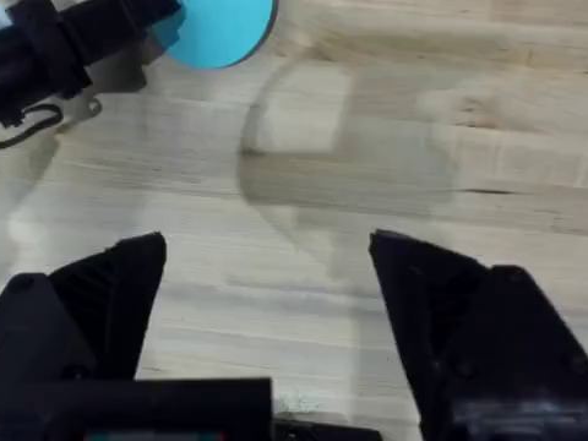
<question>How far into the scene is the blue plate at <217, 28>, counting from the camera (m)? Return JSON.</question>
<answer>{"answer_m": 0.385}</answer>
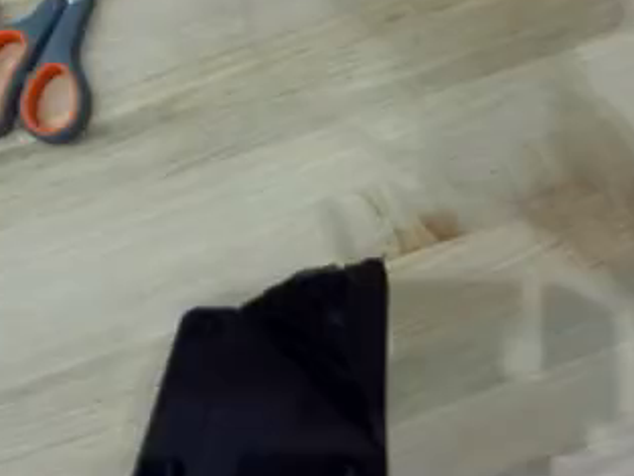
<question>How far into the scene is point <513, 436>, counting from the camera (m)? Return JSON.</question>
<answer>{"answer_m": 0.424}</answer>
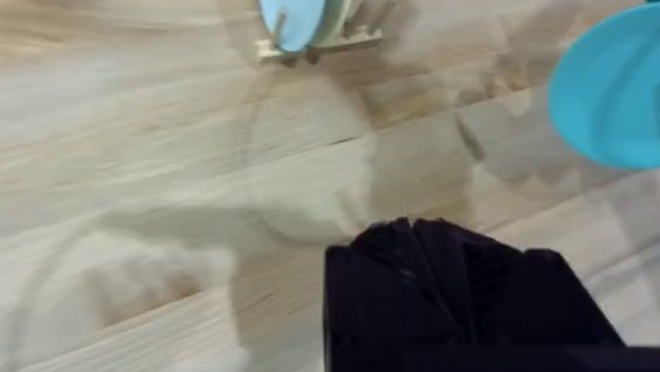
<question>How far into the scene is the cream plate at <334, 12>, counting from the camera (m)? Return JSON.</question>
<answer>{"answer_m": 0.331}</answer>
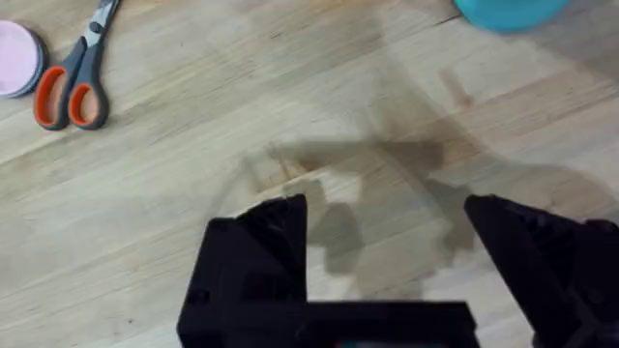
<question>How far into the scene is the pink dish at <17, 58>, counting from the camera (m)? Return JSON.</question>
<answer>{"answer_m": 0.377}</answer>
